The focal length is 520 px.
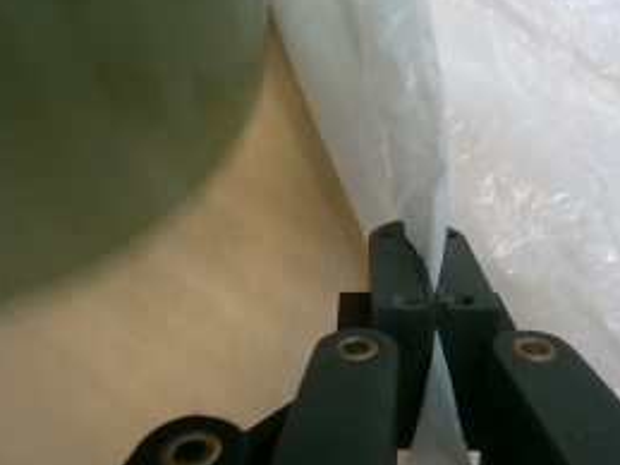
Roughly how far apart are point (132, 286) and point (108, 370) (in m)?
0.023

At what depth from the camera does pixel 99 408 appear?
0.131 meters

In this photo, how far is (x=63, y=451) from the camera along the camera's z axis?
0.127 m

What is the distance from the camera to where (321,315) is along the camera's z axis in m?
0.142

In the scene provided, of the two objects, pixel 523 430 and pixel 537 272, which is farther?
pixel 537 272

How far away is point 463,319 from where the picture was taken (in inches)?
3.01

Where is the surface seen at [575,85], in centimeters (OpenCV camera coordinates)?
(9.8, -5.4, 18.1)

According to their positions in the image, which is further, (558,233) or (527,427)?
(558,233)

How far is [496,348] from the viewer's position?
7.0 cm

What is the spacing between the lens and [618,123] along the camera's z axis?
0.173 metres

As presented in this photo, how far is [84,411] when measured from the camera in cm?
13.1

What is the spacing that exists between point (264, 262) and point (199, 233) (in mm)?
21

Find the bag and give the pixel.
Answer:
[424, 176]

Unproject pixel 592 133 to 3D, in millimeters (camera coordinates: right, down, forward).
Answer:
(99, -35, 171)

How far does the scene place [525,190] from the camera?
6.32 inches

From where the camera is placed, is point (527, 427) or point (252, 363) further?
point (252, 363)

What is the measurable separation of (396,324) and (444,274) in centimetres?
1.5

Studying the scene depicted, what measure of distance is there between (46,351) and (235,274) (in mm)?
50
